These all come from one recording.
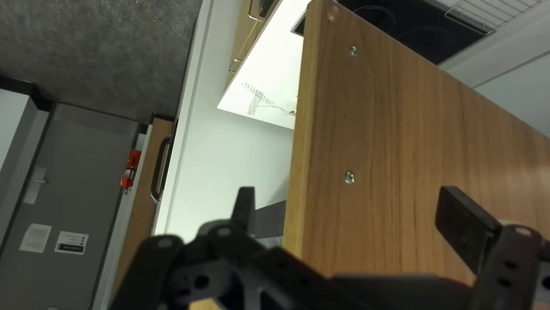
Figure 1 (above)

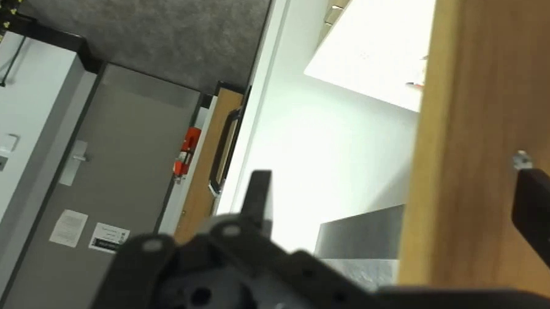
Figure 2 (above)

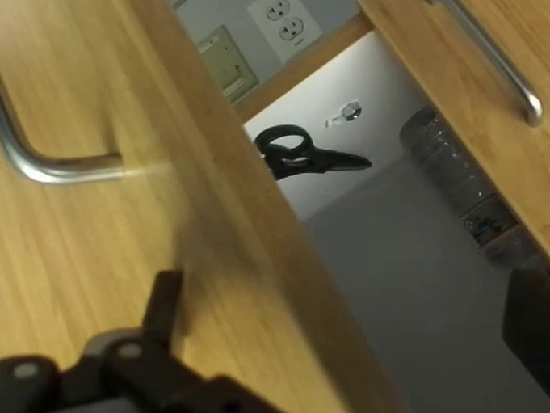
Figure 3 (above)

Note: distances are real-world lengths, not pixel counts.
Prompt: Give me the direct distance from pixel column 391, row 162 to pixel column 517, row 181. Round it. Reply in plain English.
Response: About 0.3 meters.

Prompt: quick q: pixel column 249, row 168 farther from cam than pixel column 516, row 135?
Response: no

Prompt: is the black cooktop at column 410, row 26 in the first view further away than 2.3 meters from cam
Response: no

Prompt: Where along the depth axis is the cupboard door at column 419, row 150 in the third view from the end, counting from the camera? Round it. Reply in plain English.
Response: Somewhere near 0.3 meters.

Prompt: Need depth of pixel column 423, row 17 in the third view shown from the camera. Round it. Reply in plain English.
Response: 0.4 meters or so.

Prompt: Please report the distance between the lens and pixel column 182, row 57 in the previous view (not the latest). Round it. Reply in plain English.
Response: 4.2 meters from the camera.

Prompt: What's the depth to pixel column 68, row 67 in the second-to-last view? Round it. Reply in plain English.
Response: Pixel column 68, row 67 in the second-to-last view sits about 4.3 meters away.

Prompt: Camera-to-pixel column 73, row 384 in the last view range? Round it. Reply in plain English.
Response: Roughly 0.1 meters.

